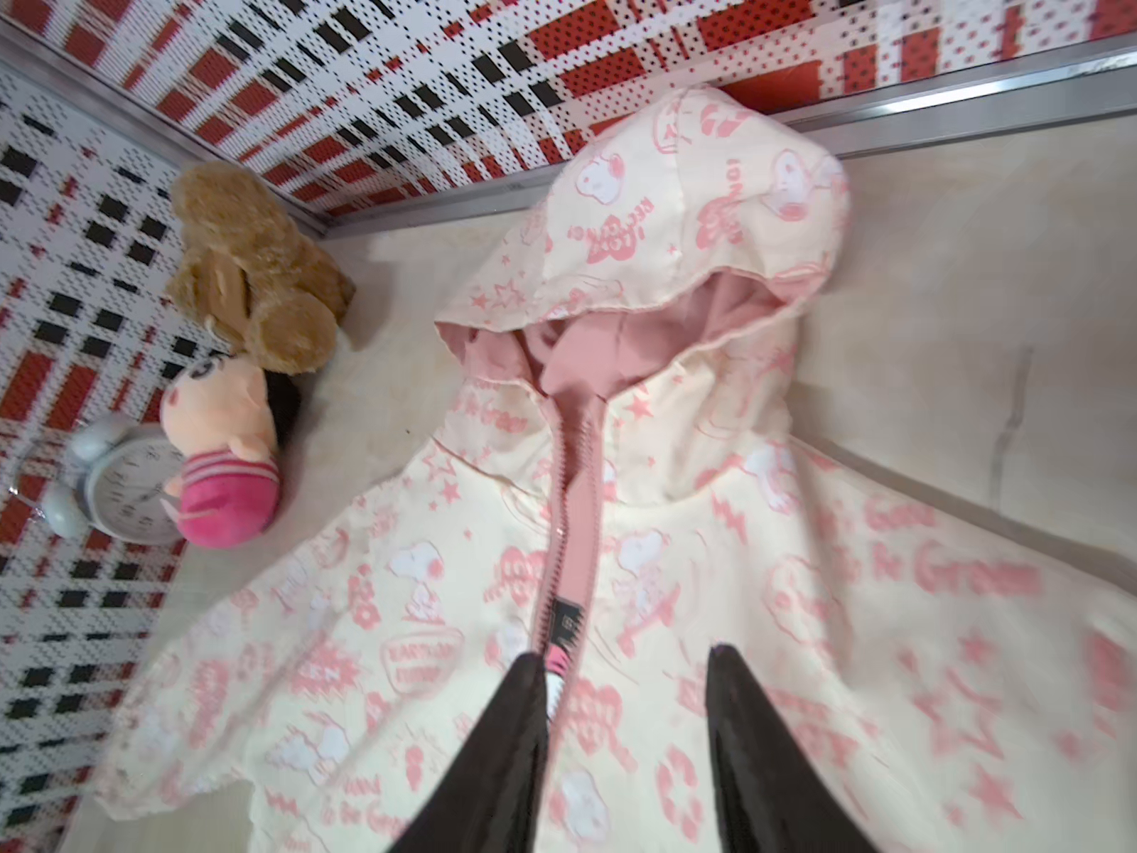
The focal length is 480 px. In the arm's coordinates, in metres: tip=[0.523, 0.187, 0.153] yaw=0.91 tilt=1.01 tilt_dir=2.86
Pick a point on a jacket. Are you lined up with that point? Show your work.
Jacket: pixel (613, 522)
Where the gripper would land if lowered straight down: (775, 678)
Gap right in the picture: about -0.077 m
Gap up in the picture: about 0.068 m
Picture right, in the arm's axes = (cos(yaw), sin(yaw)) = (cos(0.91), sin(0.91)) = (0.614, 0.790)
Picture up, in the arm's axes = (-sin(yaw), cos(yaw)) = (-0.790, 0.614)
Move = gap right * picture right + gap up * picture up = -0.077 * (0.614, 0.790) + 0.068 * (-0.790, 0.614) = (-0.101, -0.019) m
Goal = tip + move = (0.523, 0.187) + (-0.101, -0.019) = (0.422, 0.168) m
Length of the move = sqrt((-0.101)^2 + (-0.019)^2) = 0.103 m
Lined up (within 0.02 m)? 0.103 >= 0.02, so no
